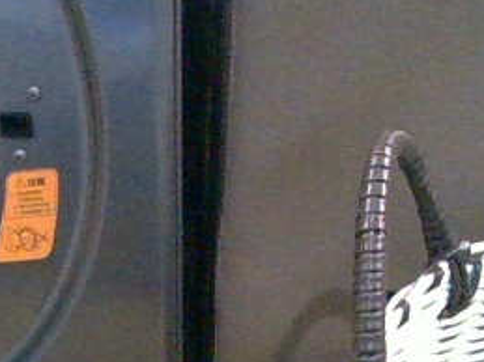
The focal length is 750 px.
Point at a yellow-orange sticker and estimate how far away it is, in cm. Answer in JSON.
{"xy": [32, 193], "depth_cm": 44.7}
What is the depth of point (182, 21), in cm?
40.9
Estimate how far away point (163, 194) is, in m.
0.44
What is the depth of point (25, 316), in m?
0.49
